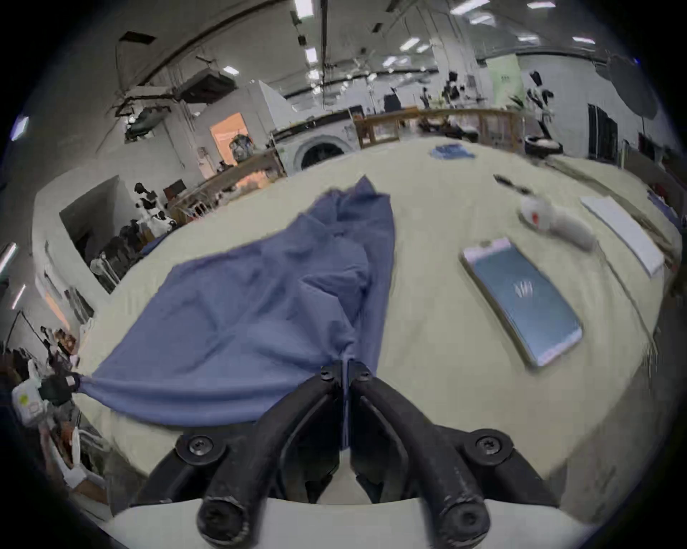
How far does the camera sit from the spot at pixel (430,348) (millimetres)? Tell me briefly. I'd estimate 151 mm.
Please tell me whether the spot at pixel (459,253) or the spot at pixel (424,132) is farther from the camera. Tell me briefly. The farther one is the spot at pixel (424,132).
Depth of the spot at pixel (491,281) from the viewer (millimetres)? Tell me briefly. Its depth is about 166 mm.
Answer this for the image: the spot at pixel (334,138) closer to the camera than the spot at pixel (258,209)? Answer yes or no. no
Where along the depth axis is the spot at pixel (386,334), counting from the camera (millimetres)? Tell me briefly. Somewhere near 174 mm.
